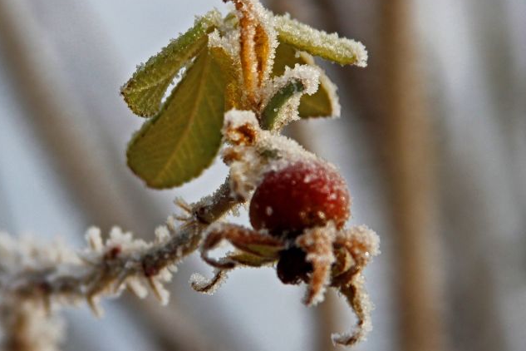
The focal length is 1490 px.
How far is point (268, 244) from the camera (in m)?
0.202
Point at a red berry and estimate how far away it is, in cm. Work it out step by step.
Position in the image: (300, 199)
Opposite edges: (250, 209), (347, 189)
Apparent size = sqrt((347 - 250)^2 + (209 - 189)^2) = 99 px
Real size: about 1.3 cm
Distance = focal length * real size / apparent size = 1490 * 1.3 / 99 = 19.6 cm
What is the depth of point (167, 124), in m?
0.221
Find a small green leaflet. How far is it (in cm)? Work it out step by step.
Position in the image: (182, 129)
Opposite edges: (150, 186), (218, 65)
Apparent size = sqrt((218 - 150)^2 + (186 - 65)^2) = 139 px
Real size: about 2.1 cm
Distance = focal length * real size / apparent size = 1490 * 2.1 / 139 = 22.5 cm
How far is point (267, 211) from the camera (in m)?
0.199
